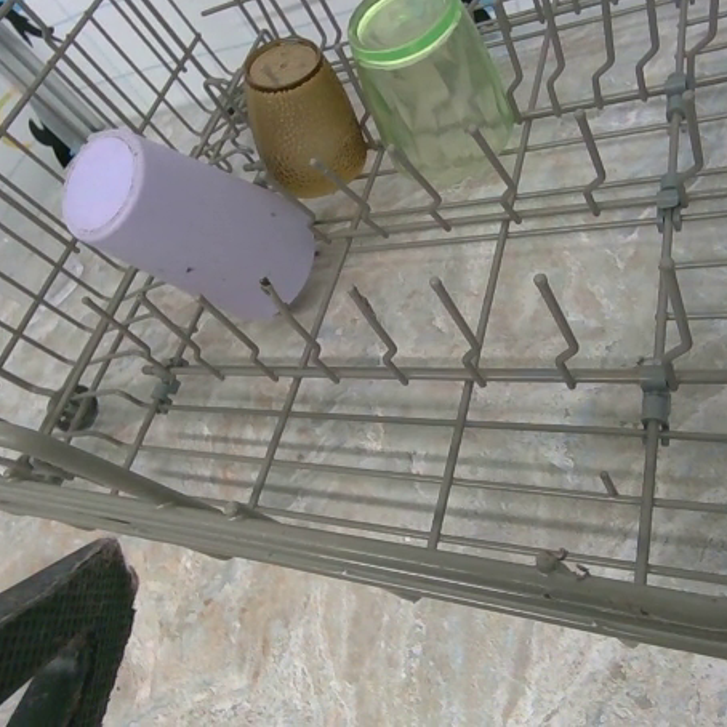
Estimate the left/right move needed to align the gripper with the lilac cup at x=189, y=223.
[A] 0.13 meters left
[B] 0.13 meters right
A
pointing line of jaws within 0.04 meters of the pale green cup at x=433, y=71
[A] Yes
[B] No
B
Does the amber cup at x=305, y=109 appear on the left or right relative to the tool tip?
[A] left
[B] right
A
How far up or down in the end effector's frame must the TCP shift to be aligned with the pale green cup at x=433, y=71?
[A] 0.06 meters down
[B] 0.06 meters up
B
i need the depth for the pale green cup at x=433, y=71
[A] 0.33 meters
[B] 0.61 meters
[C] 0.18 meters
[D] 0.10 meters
A
